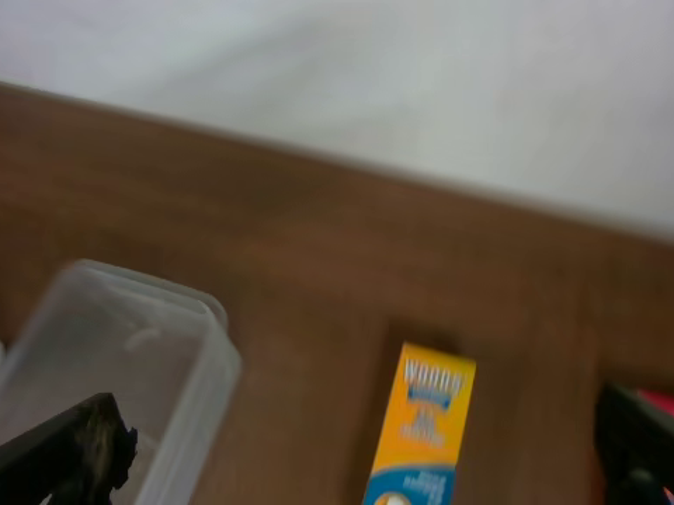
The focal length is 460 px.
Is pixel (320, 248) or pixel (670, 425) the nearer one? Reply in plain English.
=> Pretty sure it's pixel (670, 425).
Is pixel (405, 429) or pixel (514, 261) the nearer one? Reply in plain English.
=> Pretty sure it's pixel (405, 429).
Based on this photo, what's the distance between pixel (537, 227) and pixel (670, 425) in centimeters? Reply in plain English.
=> It comes to 39.4 cm.
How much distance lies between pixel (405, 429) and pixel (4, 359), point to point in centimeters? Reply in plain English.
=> They're about 35.8 cm apart.
